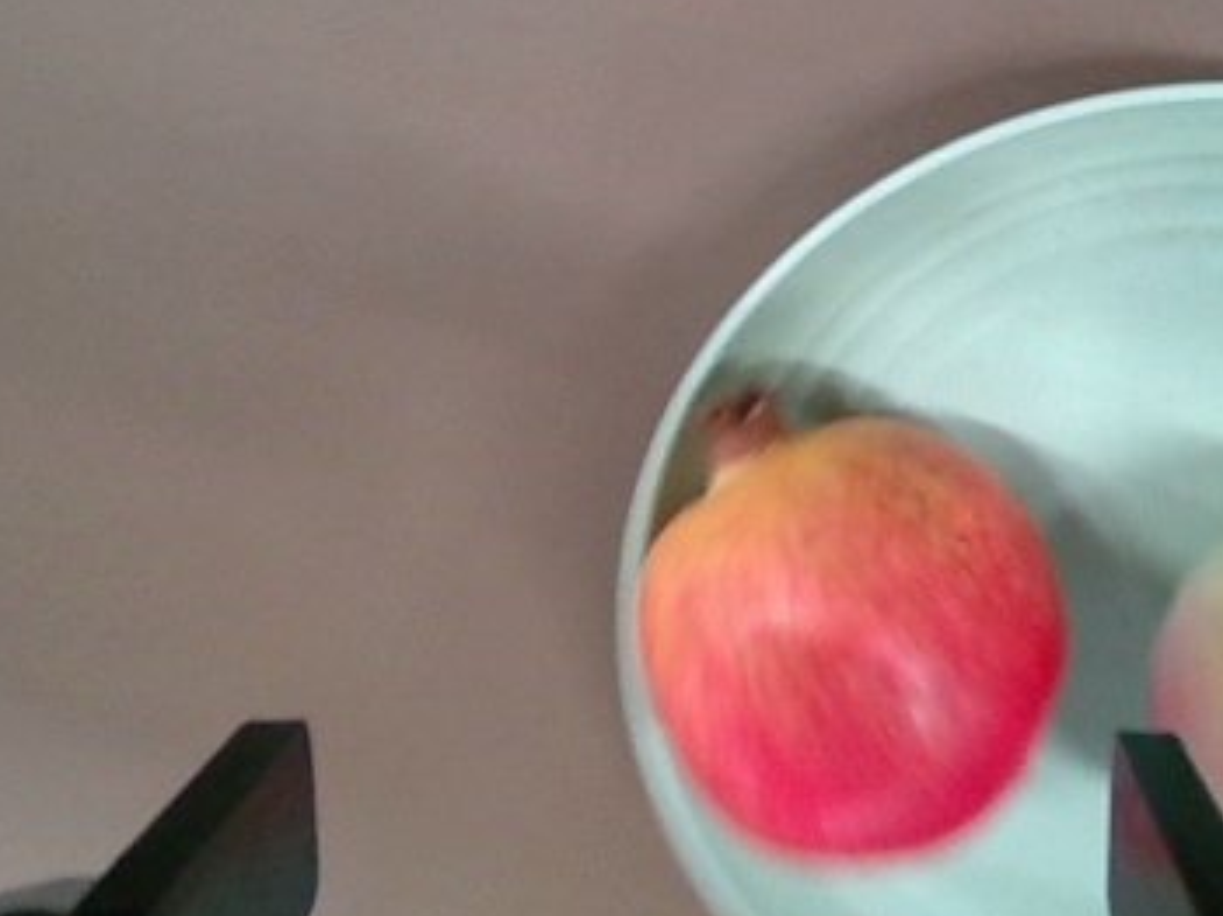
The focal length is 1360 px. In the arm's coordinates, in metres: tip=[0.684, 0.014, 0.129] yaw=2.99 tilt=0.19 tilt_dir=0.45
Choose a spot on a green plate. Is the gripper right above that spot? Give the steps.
Green plate: at (1217, 305)
Spot straight below the gripper: (817, 507)
Offset right in the picture: about 0.073 m
Offset up in the picture: about 0.027 m
Picture right, in the arm's axes = (cos(yaw), sin(yaw)) = (cos(2.99), sin(2.99)) = (-0.989, 0.151)
Picture up, in the arm's axes = (-sin(yaw), cos(yaw)) = (-0.151, -0.989)
Move = offset right * picture right + offset up * picture up = 0.073 * (-0.989, 0.151) + 0.027 * (-0.151, -0.989) = (-0.076, -0.016) m
New position = tip + move = (0.684, 0.014) + (-0.076, -0.016) = (0.608, -0.002) m
Length of the move = sqrt((-0.076)^2 + (-0.016)^2) = 0.078 m
Lined up (within 0.02 m)? 0.078 >= 0.02, so no
